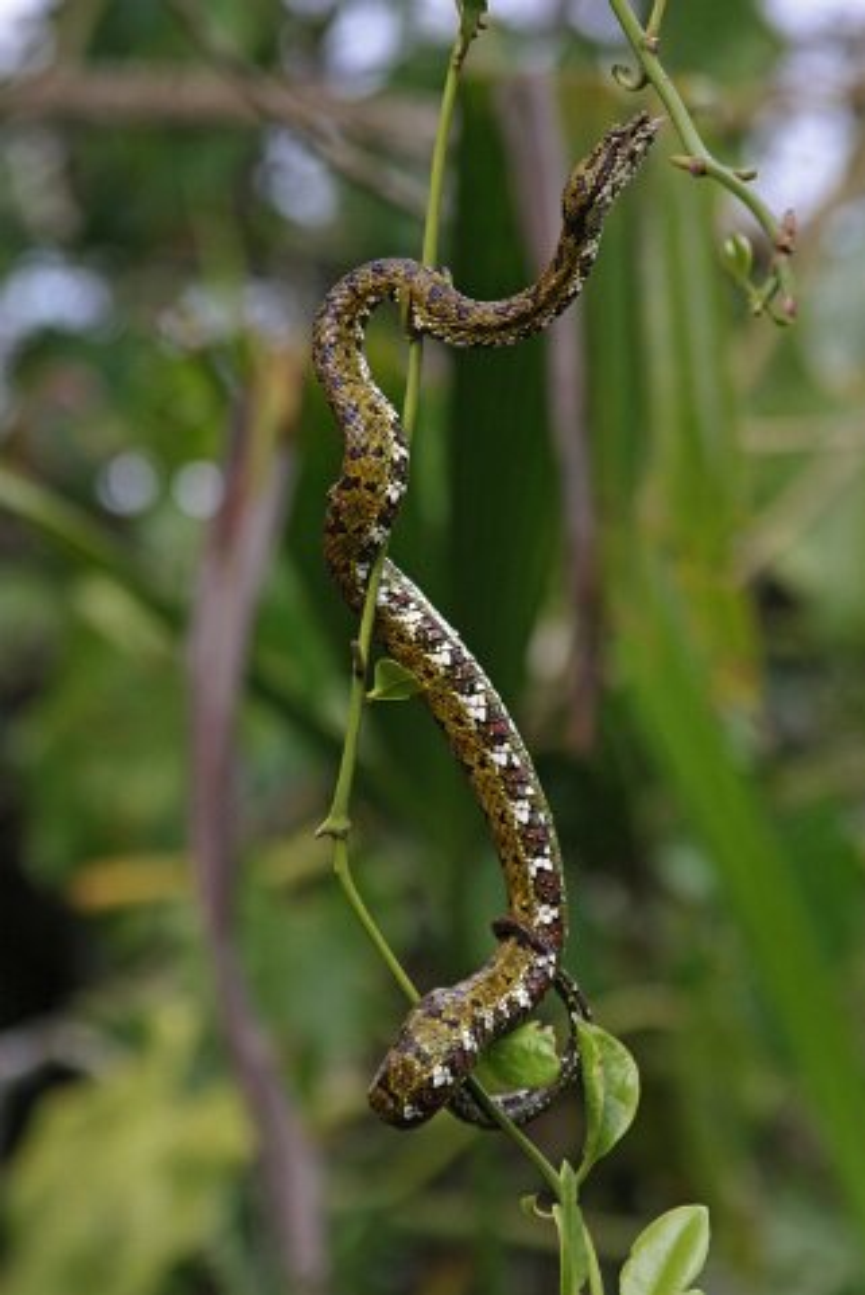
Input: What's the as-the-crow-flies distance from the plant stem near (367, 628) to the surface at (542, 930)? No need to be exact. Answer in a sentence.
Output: The plant stem near (367, 628) and the surface at (542, 930) sit about 11 cm from each other.
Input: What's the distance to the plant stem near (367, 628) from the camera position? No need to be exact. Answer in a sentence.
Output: Judging by eye, the plant stem near (367, 628) is 96 cm from the camera.
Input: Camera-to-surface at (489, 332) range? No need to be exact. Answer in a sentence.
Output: The estimated depth of the surface at (489, 332) from the camera is 99 cm.
